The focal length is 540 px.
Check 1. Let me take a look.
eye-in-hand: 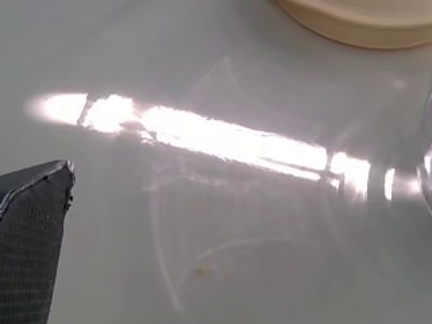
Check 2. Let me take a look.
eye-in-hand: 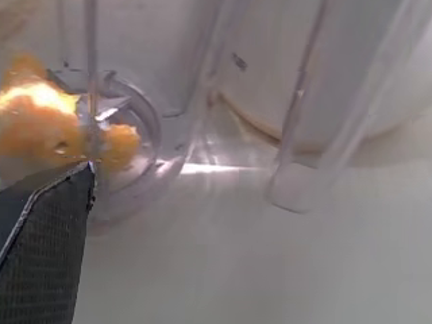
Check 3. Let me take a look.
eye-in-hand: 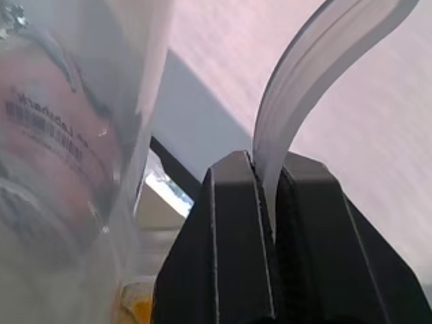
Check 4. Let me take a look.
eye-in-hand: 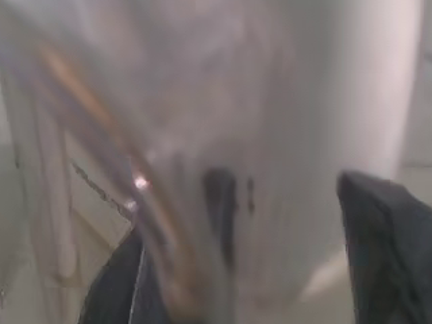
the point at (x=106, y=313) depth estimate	6.6 cm.
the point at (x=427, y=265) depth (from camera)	7.5 cm.
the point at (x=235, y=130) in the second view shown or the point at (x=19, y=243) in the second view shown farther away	The point at (x=235, y=130) in the second view shown.
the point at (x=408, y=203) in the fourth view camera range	8.7 cm.
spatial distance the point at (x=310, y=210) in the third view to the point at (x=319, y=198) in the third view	0.3 cm.
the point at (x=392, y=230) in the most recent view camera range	7.9 cm.
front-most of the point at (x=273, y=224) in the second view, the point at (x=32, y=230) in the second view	The point at (x=32, y=230) in the second view.
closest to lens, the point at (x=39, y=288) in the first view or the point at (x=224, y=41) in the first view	The point at (x=39, y=288) in the first view.
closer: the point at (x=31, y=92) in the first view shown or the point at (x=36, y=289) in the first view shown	The point at (x=36, y=289) in the first view shown.
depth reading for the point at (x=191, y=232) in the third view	7.2 cm.
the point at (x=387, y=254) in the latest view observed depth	7.7 cm.
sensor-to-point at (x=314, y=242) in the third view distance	7.0 cm.
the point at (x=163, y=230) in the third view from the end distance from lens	23.0 cm.
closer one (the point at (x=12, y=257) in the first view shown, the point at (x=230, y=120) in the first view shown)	The point at (x=12, y=257) in the first view shown.
